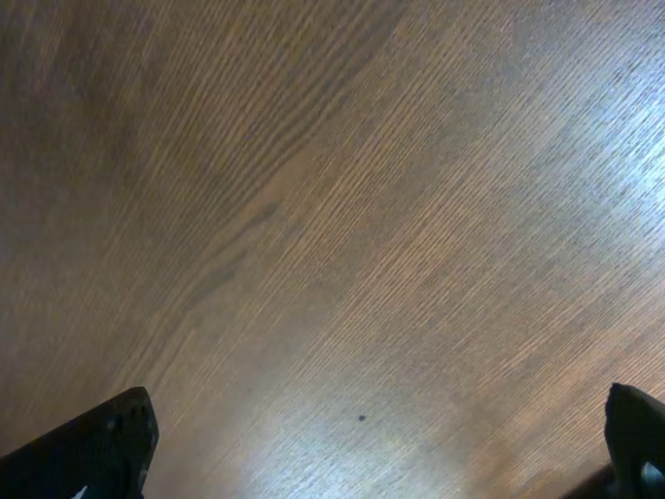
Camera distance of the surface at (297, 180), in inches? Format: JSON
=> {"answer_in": 10.2}
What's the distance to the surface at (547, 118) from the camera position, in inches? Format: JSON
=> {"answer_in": 9.0}
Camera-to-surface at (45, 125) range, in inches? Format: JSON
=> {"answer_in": 10.3}
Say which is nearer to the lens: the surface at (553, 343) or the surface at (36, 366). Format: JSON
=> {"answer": "surface at (553, 343)"}
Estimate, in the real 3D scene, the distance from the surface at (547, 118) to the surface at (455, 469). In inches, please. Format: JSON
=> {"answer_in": 10.4}
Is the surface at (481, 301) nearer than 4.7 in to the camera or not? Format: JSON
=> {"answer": false}
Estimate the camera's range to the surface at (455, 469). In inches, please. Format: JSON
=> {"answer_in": 13.3}
